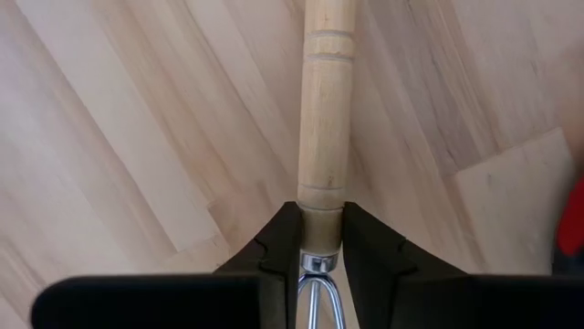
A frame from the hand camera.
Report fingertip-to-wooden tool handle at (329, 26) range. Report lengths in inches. Roughly 2.6 inches
